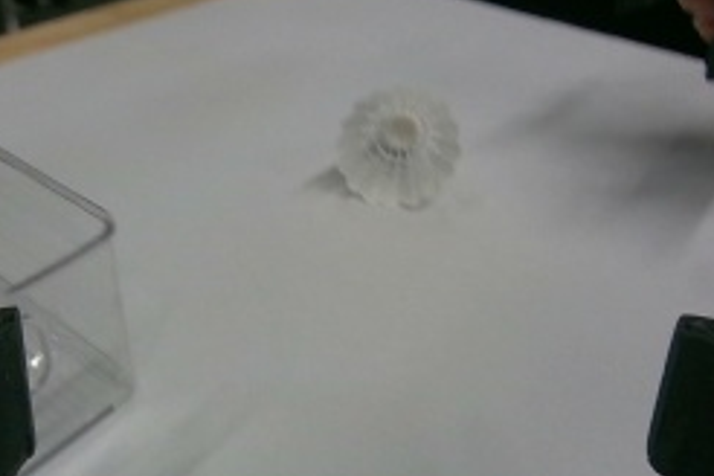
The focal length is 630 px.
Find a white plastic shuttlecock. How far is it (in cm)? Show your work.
Pixel: (399, 149)
Endpoints: (341, 139), (456, 156)
Apparent span = √((456 - 341)² + (156 - 139)²) = 116 px
Real span ≈ 6.2 cm
Depth = focal length · real span / apparent span = 630 · 6.2 / 116 = 33.7 cm
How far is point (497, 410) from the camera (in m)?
0.247
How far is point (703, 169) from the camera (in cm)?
39.5
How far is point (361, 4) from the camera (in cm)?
60.1
